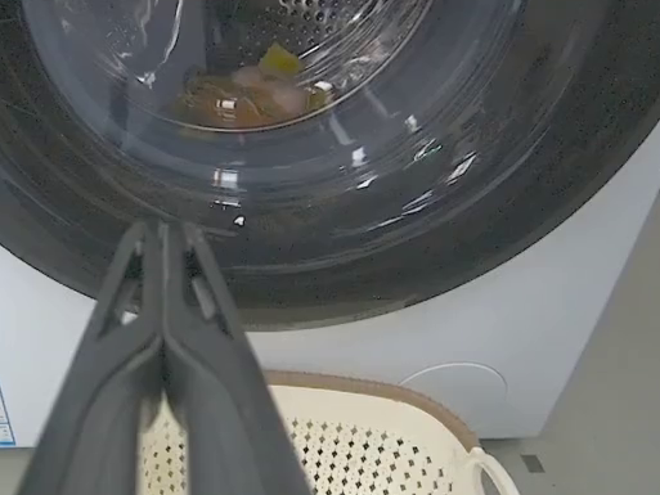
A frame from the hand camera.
Point to the door. If something is missing from the image, reply "none".
Answer: (x=291, y=12)
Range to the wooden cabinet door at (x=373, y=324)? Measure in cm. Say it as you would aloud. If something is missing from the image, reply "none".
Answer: none
Find the distance between the point at (x=506, y=32) and the camera. Measure in cm. Say it as you would aloud.
Answer: forty-four centimetres
